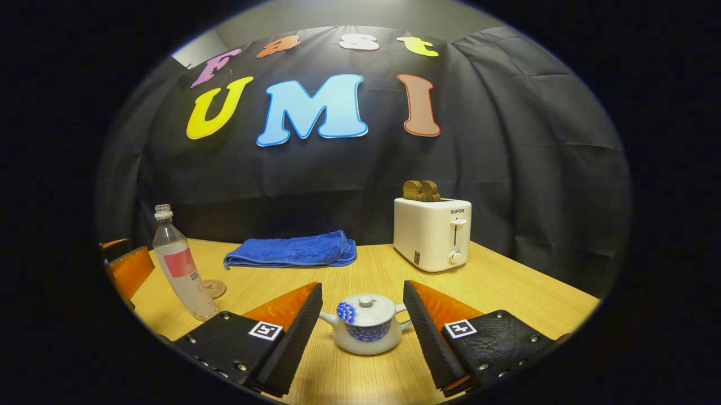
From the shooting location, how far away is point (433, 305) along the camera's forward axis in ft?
0.314

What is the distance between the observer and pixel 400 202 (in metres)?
0.444

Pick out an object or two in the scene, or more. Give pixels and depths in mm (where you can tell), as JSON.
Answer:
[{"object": "bottle", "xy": [182, 264]}, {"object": "folded blue towel", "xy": [293, 250], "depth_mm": 425}, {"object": "white toaster", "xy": [432, 232], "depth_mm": 320}, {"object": "small white teapot", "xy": [366, 323], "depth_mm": 123}, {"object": "table", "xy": [507, 287]}]

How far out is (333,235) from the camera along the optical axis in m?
0.518

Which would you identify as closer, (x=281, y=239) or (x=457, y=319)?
(x=457, y=319)

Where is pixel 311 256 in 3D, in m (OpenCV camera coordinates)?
(-0.121, 0.135, 0.407)

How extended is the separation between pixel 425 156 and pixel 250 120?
0.605 m

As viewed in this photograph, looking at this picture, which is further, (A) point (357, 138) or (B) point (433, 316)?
(A) point (357, 138)

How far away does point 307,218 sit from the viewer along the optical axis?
52.2 centimetres

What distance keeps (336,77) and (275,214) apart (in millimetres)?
578

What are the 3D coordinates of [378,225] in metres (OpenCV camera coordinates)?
(0.052, 0.065, 0.547)

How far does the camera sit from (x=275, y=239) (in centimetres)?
51.5

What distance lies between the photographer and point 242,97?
427 mm

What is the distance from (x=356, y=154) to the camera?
0.510 m

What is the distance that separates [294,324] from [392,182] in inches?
20.00

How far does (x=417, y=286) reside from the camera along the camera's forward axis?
0.127 metres

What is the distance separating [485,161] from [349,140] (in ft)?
1.602

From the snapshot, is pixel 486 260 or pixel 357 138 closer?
pixel 486 260
